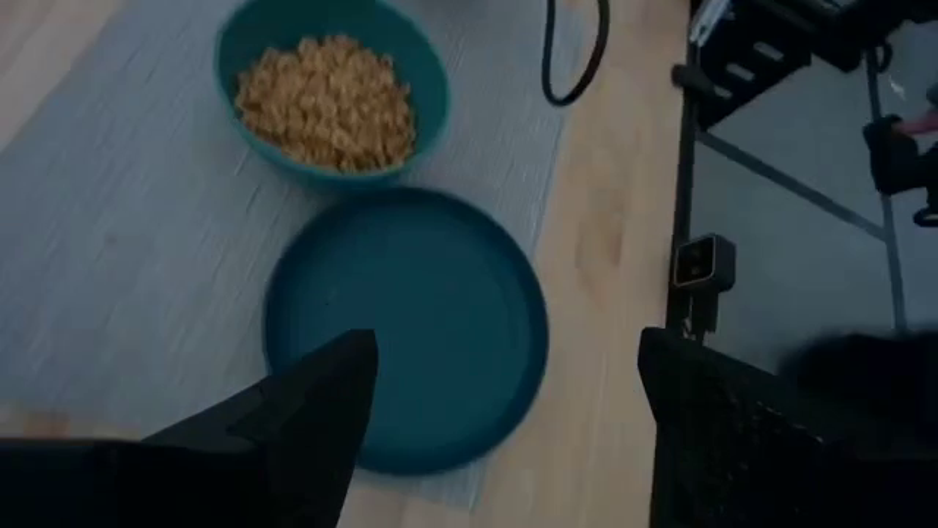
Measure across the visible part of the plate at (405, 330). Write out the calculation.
Real span ~ 20.1 cm
Opposite edges: (314, 220), (510, 432)
Apparent span = sqrt((510 - 314)**2 + (432 - 220)**2) = 289 px
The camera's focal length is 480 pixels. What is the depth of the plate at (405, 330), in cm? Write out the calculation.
Depth = focal length * real span / apparent span = 480 * 20.1 / 289 = 33.4 cm
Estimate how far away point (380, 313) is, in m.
0.338
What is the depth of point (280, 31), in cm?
33.1
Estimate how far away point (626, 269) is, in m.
0.444
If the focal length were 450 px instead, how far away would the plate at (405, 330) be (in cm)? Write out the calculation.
Depth = focal length * real span / apparent span = 450 * 20.1 / 289 = 31.3 cm
